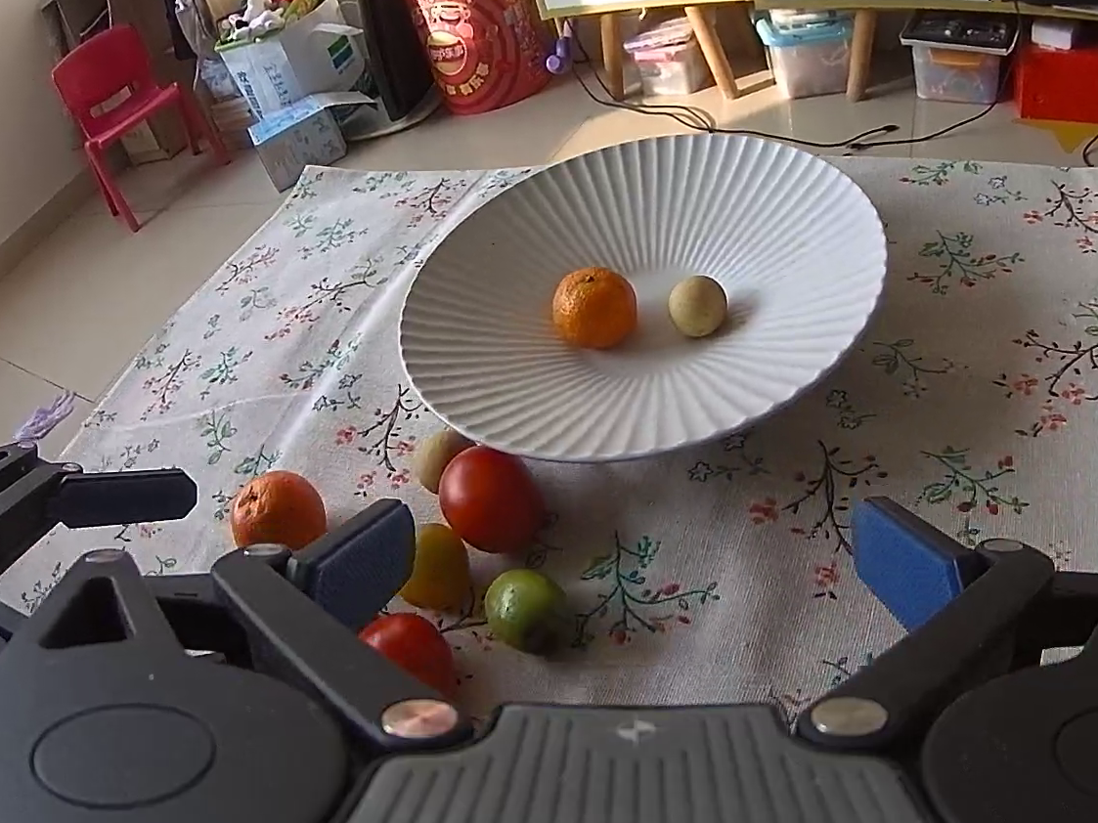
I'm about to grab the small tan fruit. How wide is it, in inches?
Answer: Side to side, the width of the small tan fruit is about 1.0 in.
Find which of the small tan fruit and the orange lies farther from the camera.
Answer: Out of the small tan fruit and the orange, the one further from the camera is the small tan fruit.
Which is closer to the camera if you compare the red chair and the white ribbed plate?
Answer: Comparing the red chair with the white ribbed plate, the nearer to the camera is the white ribbed plate.
